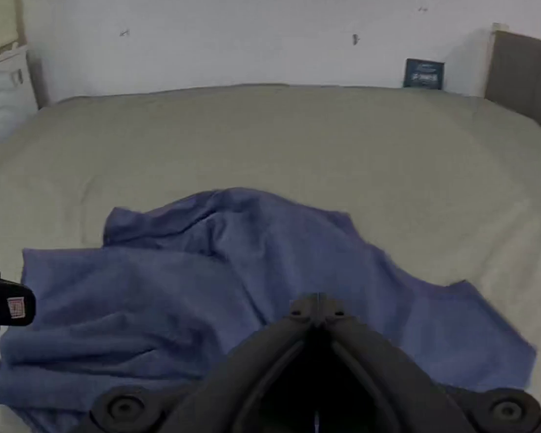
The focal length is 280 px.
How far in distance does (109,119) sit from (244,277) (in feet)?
2.532

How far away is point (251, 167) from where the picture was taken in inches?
19.19

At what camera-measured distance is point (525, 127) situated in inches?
20.42

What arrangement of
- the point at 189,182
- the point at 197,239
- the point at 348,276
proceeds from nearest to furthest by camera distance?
the point at 348,276 < the point at 197,239 < the point at 189,182

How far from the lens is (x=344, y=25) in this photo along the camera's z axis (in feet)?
2.711

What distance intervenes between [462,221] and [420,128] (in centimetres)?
33.5

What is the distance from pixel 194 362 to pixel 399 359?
21.6 cm

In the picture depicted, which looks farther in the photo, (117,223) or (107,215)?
(107,215)

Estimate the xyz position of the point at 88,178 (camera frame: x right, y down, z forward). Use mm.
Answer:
(-370, -61, 486)

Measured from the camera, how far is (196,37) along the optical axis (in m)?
0.919

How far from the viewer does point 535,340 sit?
187 millimetres

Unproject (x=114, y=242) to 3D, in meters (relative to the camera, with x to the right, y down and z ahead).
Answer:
(-0.210, 0.040, 0.341)

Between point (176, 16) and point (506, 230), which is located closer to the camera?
point (506, 230)

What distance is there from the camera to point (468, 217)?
13.30 inches

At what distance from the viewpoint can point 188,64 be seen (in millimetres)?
990

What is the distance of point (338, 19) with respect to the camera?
81.7cm

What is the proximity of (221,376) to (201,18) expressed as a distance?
115.5cm

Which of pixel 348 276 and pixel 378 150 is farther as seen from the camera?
pixel 378 150

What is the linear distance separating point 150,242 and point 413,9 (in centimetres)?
111.8

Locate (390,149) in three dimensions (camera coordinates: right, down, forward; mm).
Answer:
(238, -131, 505)

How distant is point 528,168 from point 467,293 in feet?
1.288

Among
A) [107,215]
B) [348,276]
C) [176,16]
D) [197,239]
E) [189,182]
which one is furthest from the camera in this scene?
[176,16]

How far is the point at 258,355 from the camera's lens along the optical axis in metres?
0.075
